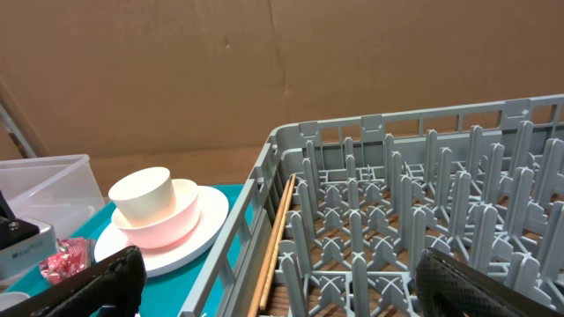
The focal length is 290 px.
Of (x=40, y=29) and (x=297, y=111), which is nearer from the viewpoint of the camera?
(x=297, y=111)

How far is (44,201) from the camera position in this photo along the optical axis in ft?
1.360

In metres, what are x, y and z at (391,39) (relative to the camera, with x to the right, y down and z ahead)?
(0.202, -0.213, 0.513)

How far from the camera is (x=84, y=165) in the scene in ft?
1.563

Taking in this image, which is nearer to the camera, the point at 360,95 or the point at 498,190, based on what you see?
the point at 498,190

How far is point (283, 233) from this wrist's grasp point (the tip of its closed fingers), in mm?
272

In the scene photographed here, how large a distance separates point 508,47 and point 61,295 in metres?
0.637

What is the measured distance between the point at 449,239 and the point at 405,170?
14.0cm

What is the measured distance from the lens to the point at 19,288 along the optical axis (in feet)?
1.193

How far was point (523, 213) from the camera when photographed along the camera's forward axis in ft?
0.941

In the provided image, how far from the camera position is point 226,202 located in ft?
1.410

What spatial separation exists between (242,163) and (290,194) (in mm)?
216

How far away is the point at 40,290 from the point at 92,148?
1.846 ft

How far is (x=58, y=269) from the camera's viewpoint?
361 mm

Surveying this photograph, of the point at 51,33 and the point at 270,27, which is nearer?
the point at 270,27

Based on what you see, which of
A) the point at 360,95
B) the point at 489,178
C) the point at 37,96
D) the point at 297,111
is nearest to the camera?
the point at 489,178

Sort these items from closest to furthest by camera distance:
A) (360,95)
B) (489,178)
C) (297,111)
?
(489,178)
(360,95)
(297,111)

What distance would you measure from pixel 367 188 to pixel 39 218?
47.1cm

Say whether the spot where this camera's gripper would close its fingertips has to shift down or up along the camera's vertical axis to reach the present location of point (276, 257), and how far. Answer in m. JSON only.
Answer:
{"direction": "down", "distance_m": 0.076}

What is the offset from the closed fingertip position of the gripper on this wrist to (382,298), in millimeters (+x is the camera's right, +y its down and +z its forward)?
(89, 87, 150)

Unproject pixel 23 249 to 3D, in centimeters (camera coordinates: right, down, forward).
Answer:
(-20.0, 7.2, 22.2)

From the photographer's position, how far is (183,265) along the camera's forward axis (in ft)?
1.179

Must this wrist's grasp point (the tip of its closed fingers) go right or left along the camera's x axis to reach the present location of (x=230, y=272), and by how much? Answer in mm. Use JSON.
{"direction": "left", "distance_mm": 41}

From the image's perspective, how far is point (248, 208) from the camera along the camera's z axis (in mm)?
380

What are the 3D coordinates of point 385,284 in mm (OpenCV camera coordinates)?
(96, 115, 256)

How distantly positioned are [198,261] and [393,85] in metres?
0.460

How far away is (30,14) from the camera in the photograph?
67.6 centimetres
